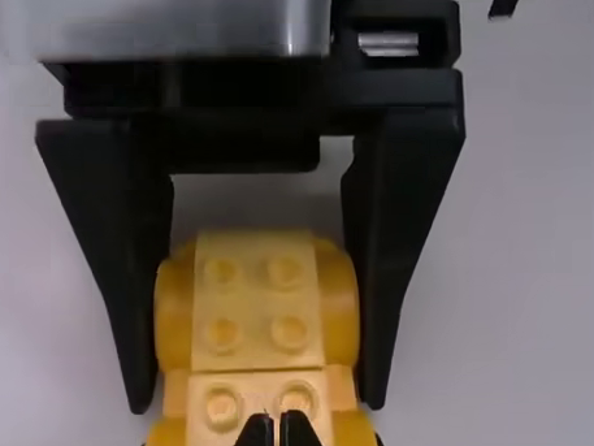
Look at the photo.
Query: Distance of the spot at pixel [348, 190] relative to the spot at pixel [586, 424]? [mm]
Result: 101
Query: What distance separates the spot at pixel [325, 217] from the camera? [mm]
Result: 193
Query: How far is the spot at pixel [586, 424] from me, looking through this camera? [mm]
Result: 154
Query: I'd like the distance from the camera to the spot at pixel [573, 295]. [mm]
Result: 178
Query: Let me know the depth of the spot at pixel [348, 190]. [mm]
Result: 159
